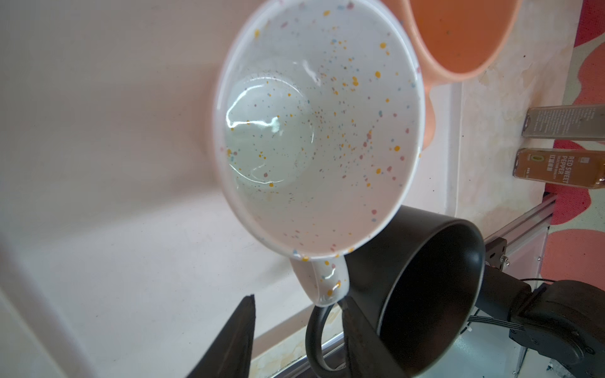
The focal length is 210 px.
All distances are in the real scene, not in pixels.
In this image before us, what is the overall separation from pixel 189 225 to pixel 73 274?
6.6cm

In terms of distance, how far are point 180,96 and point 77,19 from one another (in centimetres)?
5.2

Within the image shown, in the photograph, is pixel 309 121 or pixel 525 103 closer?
pixel 309 121

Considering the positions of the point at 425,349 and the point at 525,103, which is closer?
the point at 425,349

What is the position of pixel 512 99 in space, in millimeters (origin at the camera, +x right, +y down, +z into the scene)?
(301, -113, 296)

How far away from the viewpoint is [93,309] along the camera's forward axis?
0.436ft

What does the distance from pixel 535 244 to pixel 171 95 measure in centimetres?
68.8

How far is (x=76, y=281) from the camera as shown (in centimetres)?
12.6

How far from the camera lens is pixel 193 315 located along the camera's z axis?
0.530 feet

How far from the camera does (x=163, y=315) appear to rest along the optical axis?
0.499ft

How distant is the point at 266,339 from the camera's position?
0.640 feet

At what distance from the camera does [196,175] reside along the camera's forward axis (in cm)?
14.2

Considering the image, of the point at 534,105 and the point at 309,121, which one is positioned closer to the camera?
the point at 309,121

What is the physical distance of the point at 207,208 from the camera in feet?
0.492

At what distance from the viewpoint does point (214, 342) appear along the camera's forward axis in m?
0.068

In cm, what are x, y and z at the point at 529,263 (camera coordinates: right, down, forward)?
(50.3, 15.9, 46.1)

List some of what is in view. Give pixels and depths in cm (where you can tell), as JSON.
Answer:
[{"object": "black cup", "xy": [426, 277]}, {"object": "white cup", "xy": [314, 131], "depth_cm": 15.2}]

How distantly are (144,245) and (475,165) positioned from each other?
382 mm
